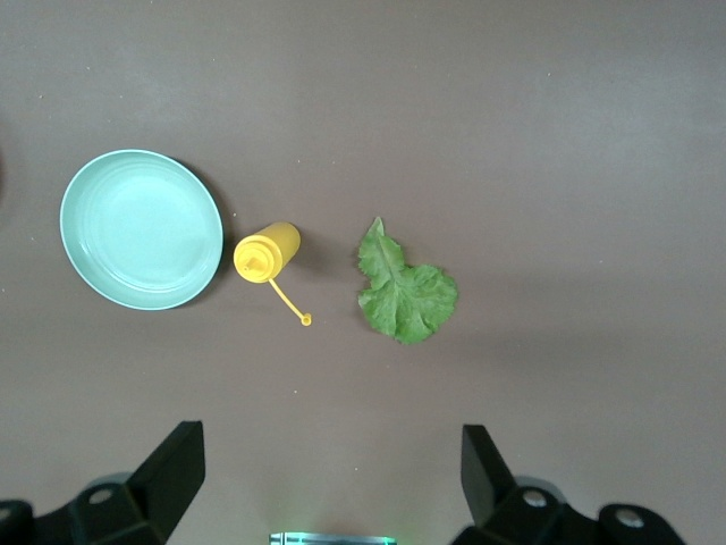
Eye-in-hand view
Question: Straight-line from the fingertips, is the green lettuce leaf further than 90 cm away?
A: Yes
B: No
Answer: B

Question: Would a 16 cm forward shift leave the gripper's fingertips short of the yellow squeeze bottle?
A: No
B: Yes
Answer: B

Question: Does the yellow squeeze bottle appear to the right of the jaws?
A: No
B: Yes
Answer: A

